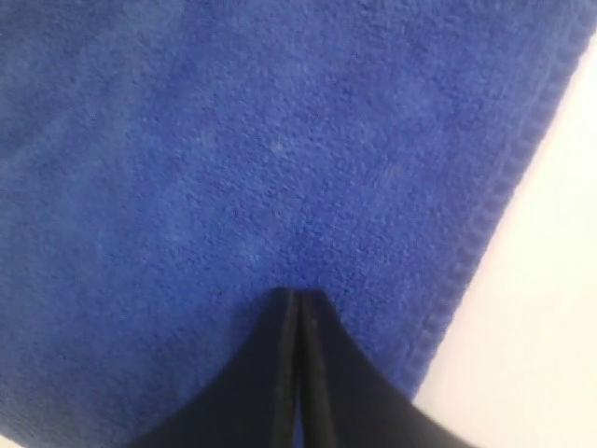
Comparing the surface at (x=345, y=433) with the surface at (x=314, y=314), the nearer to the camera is the surface at (x=345, y=433).
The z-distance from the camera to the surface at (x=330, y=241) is 11.7 cm.
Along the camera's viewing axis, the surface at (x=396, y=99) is 11.2 cm out.
